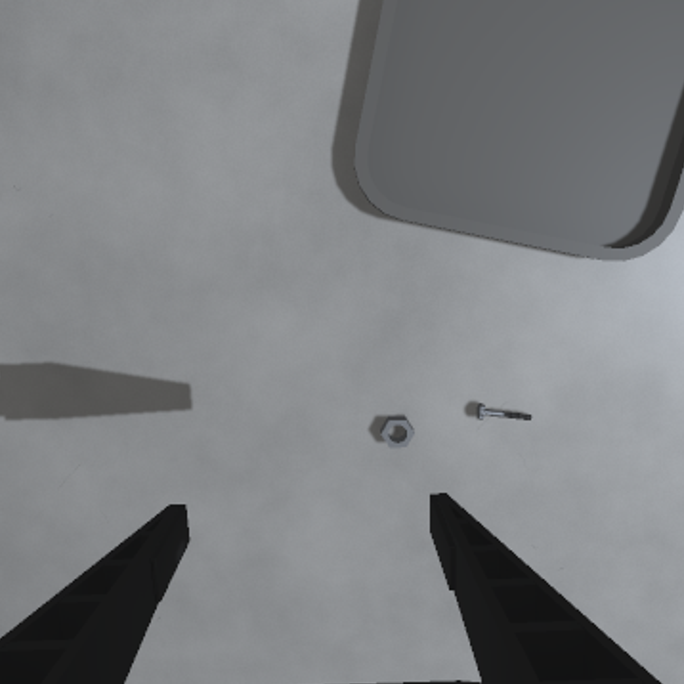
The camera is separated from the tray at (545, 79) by twenty-three centimetres.
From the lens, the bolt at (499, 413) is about twenty-five centimetres away.
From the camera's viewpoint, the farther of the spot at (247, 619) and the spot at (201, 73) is the spot at (247, 619).
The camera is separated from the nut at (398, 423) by twenty-five centimetres.
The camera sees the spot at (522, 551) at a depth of twenty-seven centimetres.
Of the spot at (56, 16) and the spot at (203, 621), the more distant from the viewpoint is the spot at (203, 621).
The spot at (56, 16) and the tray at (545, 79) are nineteen centimetres apart.
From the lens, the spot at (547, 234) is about twenty-four centimetres away.
